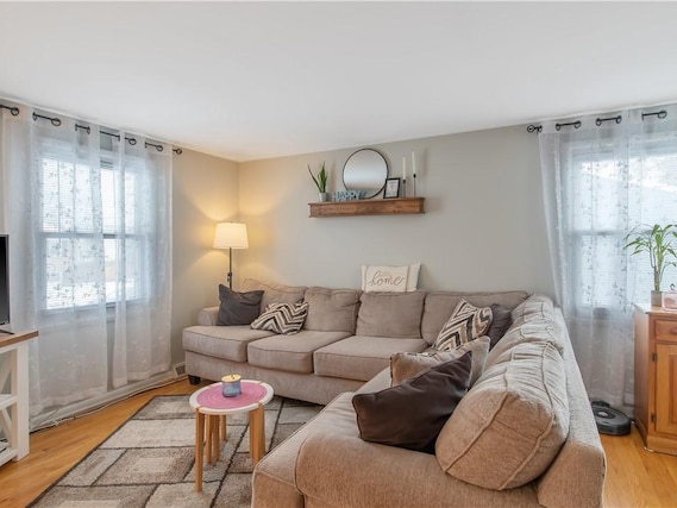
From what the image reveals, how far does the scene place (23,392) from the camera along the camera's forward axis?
2422 millimetres

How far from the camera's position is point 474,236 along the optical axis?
3.43m

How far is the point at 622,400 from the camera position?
288 centimetres

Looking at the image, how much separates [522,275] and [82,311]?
354 centimetres

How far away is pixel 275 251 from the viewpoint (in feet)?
14.5

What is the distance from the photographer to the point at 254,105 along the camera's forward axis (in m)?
2.79

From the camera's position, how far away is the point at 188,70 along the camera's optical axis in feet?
7.32

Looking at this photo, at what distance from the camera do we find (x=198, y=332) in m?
3.50

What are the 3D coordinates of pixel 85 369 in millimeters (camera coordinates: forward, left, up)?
(3101, 1968, -897)

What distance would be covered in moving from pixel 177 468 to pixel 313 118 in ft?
8.28

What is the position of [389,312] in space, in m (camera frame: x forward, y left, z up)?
(3.35, -0.44, -0.50)

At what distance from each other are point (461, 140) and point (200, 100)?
7.10 ft

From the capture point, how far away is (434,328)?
3.15m

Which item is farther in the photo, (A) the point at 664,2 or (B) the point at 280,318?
(B) the point at 280,318

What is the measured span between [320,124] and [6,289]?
7.87 feet

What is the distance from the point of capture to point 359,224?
394 centimetres

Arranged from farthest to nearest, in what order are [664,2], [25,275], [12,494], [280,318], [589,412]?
[280,318], [25,275], [12,494], [664,2], [589,412]

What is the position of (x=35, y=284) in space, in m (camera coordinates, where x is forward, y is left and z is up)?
(2.78, 2.11, -0.22)

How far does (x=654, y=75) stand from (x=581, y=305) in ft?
5.34

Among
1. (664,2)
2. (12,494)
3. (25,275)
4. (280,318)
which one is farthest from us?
(280,318)

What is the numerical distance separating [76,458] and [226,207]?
274 centimetres

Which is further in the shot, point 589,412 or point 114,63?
point 114,63

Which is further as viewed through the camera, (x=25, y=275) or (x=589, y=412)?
(x=25, y=275)
